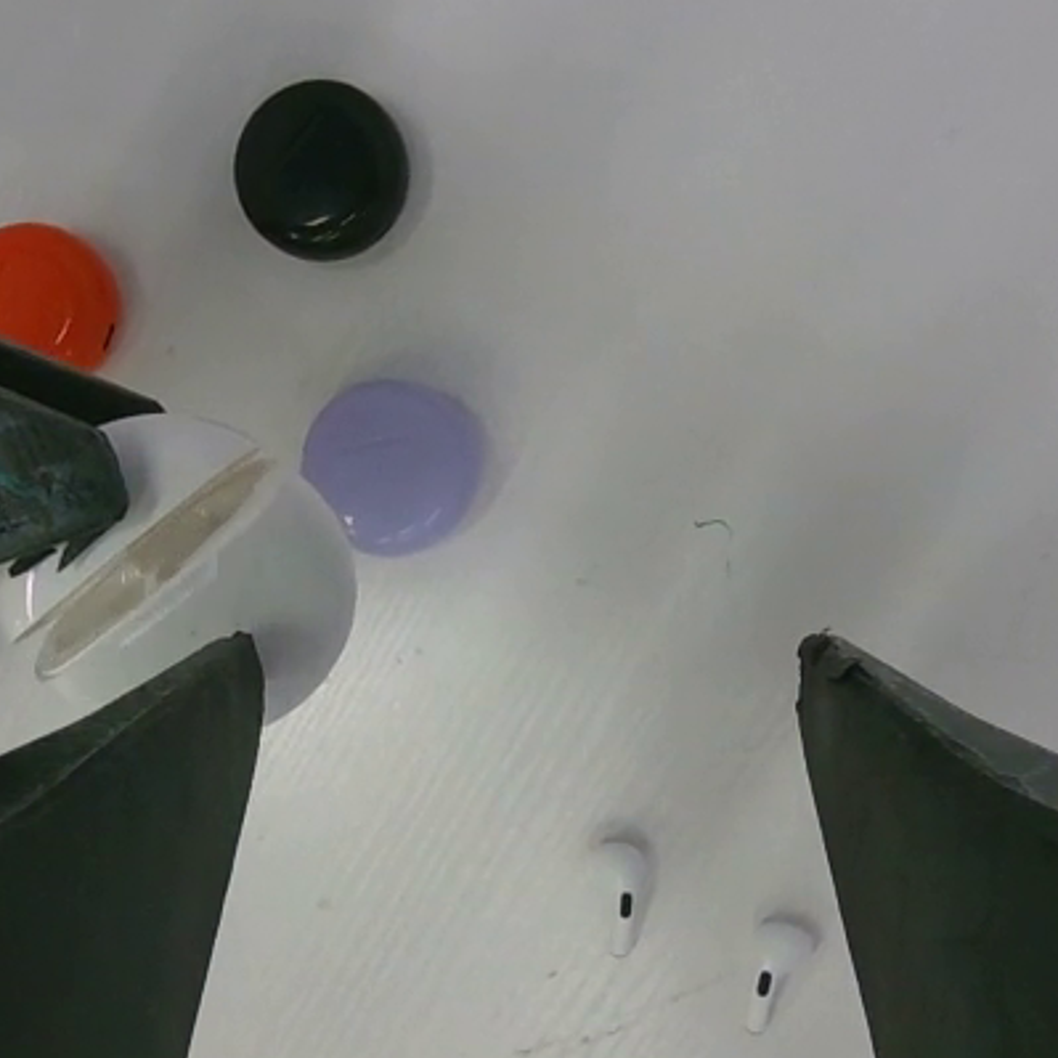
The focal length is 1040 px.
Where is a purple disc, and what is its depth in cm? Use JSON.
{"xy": [396, 444], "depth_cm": 27.8}
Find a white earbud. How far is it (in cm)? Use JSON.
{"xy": [621, 860], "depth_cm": 28.9}
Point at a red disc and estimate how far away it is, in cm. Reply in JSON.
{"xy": [30, 282], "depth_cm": 29.3}
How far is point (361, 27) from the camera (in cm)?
29.6
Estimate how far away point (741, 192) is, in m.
0.284
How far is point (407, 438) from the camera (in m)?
0.278
